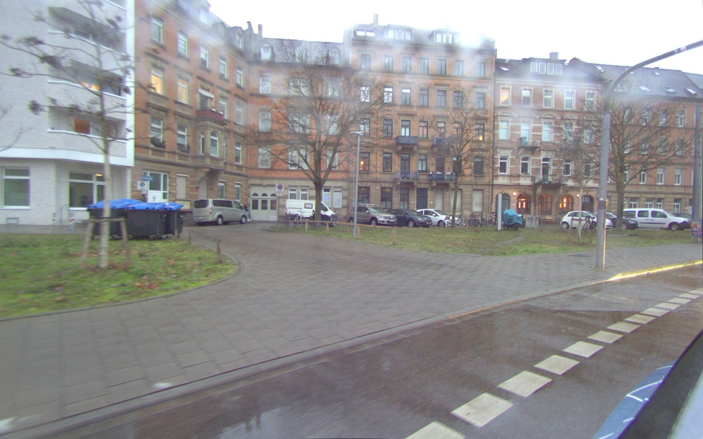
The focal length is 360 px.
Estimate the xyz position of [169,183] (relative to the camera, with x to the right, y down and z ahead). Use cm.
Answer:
(-1364, -236, 2798)

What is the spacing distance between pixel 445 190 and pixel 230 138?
22.7 metres

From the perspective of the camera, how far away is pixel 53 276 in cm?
671

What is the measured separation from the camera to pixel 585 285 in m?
7.89

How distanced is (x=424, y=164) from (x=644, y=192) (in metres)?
26.4

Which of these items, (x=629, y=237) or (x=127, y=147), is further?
(x=127, y=147)

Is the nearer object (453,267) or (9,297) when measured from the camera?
(9,297)

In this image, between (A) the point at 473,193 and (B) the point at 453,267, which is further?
(A) the point at 473,193

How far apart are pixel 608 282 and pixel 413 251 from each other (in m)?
5.26

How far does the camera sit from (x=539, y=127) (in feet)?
133

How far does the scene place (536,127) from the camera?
40.5 meters

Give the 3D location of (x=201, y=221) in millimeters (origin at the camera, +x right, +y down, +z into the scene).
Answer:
(-10723, 456, 26914)

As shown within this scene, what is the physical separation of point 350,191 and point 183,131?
16818mm

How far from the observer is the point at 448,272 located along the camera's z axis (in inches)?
333

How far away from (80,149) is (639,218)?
135 ft

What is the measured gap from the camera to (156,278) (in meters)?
6.92

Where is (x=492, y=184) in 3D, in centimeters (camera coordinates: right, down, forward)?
(1604, -329, 3996)

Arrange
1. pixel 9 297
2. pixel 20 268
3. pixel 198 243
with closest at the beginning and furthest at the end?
pixel 9 297 → pixel 20 268 → pixel 198 243

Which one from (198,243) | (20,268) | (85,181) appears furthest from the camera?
(85,181)

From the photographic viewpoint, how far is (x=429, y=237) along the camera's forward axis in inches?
674

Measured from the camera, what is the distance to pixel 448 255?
11.2 metres

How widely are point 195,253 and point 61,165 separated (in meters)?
17.9

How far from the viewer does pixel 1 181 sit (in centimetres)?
2149
